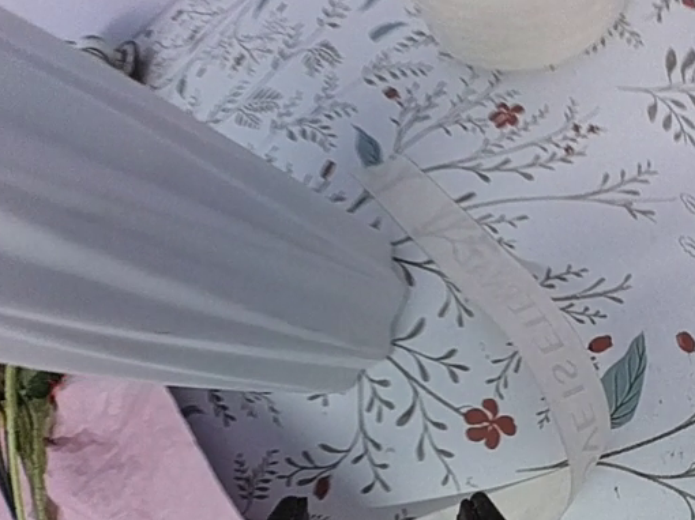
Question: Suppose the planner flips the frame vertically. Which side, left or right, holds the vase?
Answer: left

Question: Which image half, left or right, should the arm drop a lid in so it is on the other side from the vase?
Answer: right

